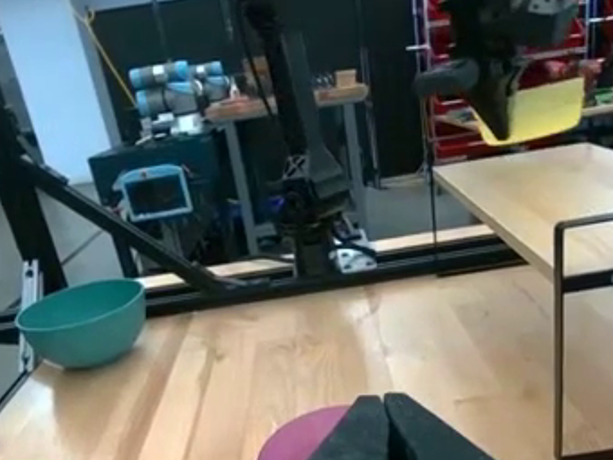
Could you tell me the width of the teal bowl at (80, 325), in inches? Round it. It's about 5 in across.
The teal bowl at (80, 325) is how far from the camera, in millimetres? That's 627 mm.
